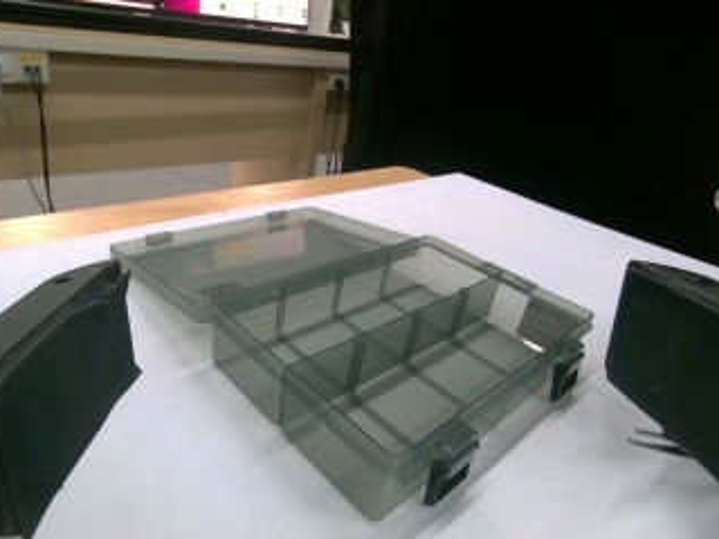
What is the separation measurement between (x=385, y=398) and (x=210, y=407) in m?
0.094

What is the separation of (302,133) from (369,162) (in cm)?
64.7

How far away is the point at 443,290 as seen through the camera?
1.269 feet

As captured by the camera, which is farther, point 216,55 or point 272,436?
point 216,55

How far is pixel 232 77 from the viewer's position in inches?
61.26

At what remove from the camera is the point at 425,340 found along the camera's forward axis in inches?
12.16

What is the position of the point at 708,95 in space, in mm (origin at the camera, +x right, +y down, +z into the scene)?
(494, -248, 735)

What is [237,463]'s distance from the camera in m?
0.215

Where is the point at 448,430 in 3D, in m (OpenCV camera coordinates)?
(0.036, 0.066, 0.204)

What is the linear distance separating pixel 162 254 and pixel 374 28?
1.015 meters

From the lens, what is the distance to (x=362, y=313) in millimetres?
342

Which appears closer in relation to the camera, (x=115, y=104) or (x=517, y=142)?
(x=517, y=142)

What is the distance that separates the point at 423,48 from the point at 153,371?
3.460 ft

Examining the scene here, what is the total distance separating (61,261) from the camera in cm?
33.7

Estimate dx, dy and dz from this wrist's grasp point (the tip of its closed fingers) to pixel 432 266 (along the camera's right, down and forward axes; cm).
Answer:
(5.6, -0.5, 27.4)

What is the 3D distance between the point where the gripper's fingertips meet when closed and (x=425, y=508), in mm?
146

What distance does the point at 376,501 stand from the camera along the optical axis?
0.645ft

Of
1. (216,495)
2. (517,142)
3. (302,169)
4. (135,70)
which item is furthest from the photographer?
(302,169)

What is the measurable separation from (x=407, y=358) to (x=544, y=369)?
7.6cm

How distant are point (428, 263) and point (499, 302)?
0.209ft

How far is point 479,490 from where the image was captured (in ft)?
0.749

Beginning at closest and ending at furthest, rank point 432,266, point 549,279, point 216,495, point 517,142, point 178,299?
point 216,495, point 178,299, point 432,266, point 549,279, point 517,142

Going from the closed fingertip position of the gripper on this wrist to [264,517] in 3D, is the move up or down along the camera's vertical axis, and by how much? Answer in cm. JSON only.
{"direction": "down", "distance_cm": 9.9}

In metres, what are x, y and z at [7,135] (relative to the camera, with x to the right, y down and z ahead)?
(-0.960, -0.366, 1.244)

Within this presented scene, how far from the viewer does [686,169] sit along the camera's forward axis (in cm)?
77.2

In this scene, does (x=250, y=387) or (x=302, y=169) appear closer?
(x=250, y=387)

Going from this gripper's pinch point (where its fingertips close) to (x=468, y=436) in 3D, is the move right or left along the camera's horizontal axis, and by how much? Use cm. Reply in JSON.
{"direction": "right", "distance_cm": 4.5}
